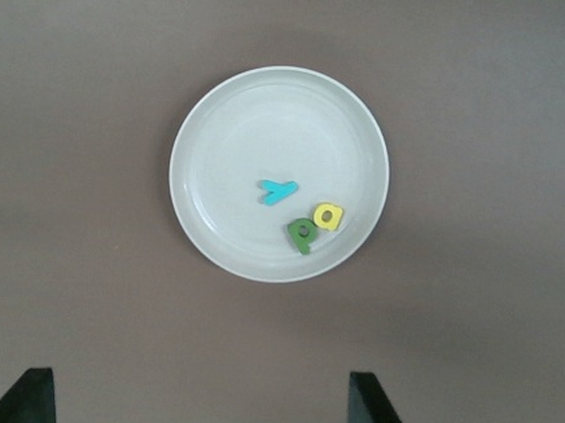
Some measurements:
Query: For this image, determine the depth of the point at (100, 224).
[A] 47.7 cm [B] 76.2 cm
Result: [A]
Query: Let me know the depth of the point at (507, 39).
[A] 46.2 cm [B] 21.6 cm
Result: [A]
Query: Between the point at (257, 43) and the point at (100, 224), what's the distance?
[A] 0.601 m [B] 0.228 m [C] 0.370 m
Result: [B]
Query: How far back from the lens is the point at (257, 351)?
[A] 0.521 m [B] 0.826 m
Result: [A]
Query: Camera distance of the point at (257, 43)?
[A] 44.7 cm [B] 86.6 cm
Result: [A]
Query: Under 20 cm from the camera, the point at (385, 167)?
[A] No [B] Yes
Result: [A]
